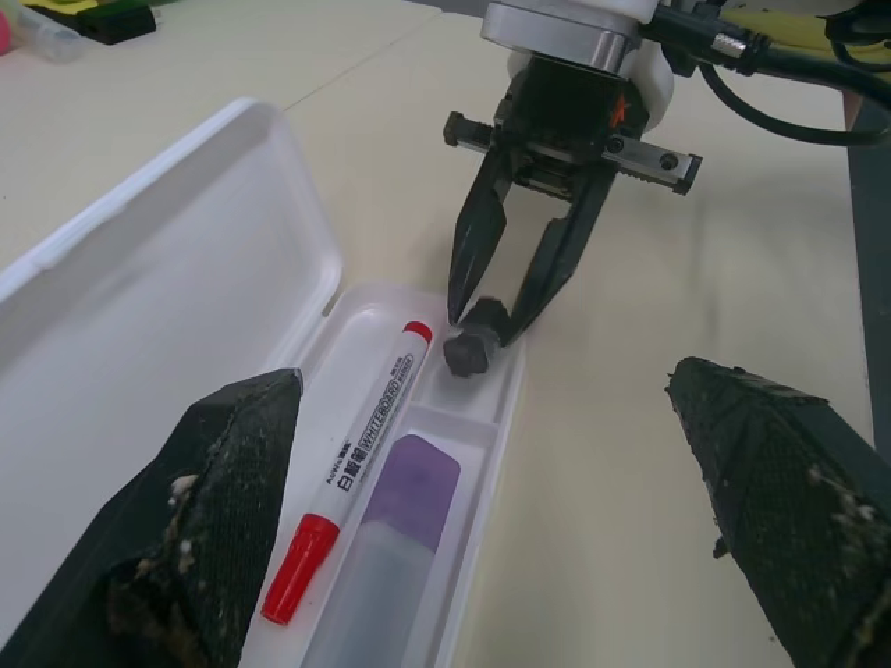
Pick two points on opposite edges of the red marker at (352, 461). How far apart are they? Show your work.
True span ≈ 12.7 cm
Edge pixels: (273, 621), (422, 323)
Span in the image = √((422 − 273)² + (621 − 323)²) = 333 px
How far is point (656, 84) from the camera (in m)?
0.199
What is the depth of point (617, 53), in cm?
14.9
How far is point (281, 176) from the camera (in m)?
0.226
